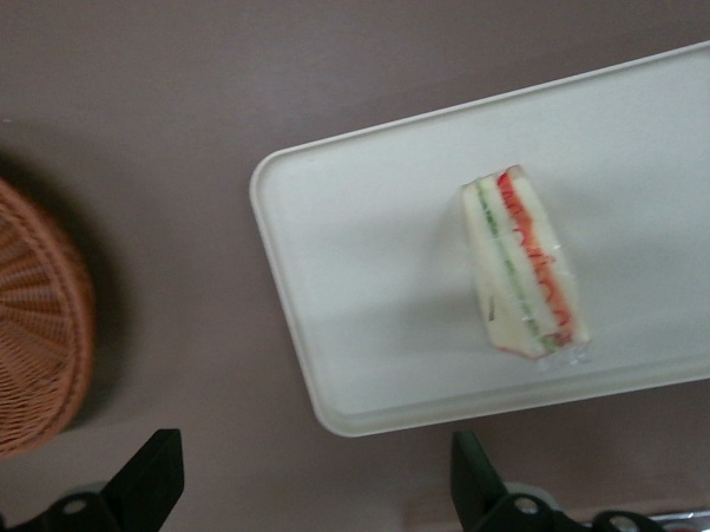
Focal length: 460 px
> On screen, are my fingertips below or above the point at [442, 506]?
above
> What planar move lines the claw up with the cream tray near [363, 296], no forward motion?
right: 0.021 meters, then up: 0.007 meters
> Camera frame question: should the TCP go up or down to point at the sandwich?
up
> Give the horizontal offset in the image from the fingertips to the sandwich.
right: 0.129 meters
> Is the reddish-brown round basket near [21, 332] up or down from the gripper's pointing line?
down
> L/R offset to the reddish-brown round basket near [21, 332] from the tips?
left: 0.290 meters
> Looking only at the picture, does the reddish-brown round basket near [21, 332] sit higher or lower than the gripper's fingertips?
higher
